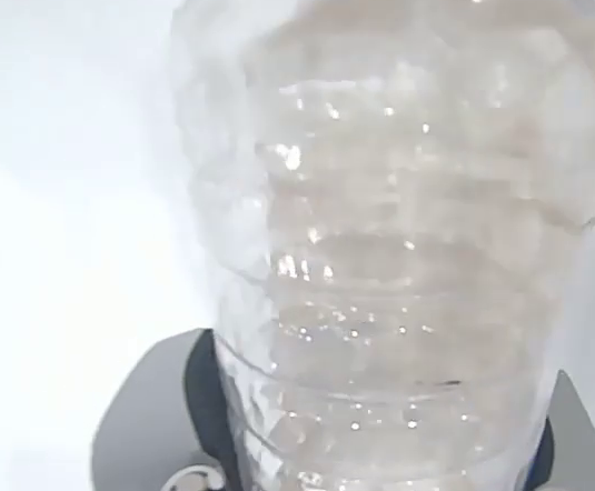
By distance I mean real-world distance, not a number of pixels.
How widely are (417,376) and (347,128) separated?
0.034 metres

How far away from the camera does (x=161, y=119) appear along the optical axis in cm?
12.4

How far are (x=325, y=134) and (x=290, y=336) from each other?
27 mm

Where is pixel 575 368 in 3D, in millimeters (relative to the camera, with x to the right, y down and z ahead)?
(74, 31, 131)

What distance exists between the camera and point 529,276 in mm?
73

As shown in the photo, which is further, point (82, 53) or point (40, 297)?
point (40, 297)

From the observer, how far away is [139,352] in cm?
15.3

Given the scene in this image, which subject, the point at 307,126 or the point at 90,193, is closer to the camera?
the point at 307,126

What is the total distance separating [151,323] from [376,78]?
0.342ft

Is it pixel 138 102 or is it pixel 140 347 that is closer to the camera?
pixel 138 102

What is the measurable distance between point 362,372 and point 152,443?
4.8 centimetres

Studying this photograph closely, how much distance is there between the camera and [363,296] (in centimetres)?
7.0

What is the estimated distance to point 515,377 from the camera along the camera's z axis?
76mm

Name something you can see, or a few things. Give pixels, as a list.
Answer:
- clear plastic bottle (404, 211)

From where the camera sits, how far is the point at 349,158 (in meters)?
0.067

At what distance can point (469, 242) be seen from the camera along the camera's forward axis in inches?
2.68

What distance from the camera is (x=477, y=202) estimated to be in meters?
0.067

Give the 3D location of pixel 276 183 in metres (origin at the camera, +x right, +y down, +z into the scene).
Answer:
(-0.002, -0.007, 0.071)
